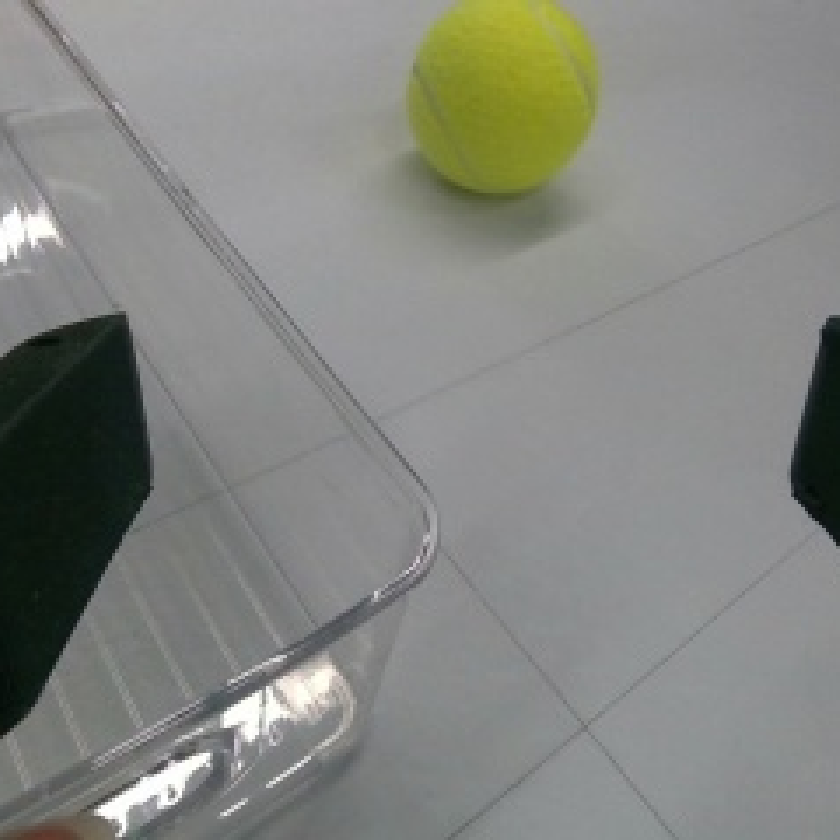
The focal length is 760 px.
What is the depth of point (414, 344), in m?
0.23
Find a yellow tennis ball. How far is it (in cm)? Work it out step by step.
Pixel: (502, 85)
Edge pixels: (407, 96), (596, 96)
Span in the image = 596 - 407 = 189 px
Actual span: about 6.3 cm
Distance = focal length * actual span / span in the image = 760 * 6.3 / 189 = 25.3 cm
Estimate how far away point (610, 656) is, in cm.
17.3
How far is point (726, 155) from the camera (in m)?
0.34
